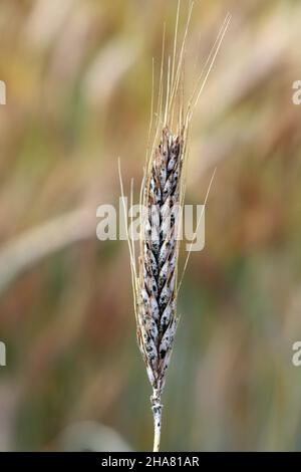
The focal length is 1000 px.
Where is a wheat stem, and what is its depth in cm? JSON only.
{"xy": [157, 419], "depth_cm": 30.3}
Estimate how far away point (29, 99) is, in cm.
38.4
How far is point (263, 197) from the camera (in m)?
0.385
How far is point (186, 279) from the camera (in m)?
0.385
